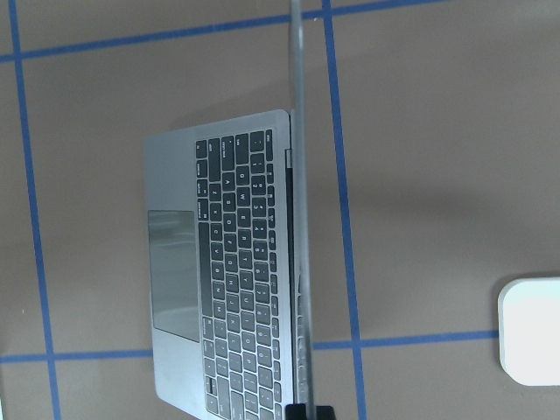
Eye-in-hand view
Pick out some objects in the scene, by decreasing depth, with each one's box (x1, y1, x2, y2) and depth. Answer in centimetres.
1. white square object: [499, 277, 560, 386]; 44.7 cm
2. silver laptop: [145, 110, 306, 420]; 40.2 cm

